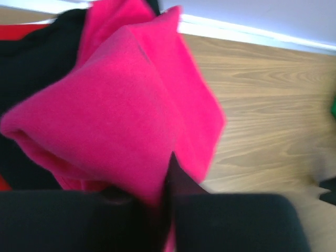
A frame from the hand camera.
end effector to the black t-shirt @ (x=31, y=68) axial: 0.084 meters
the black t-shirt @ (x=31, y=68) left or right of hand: Left
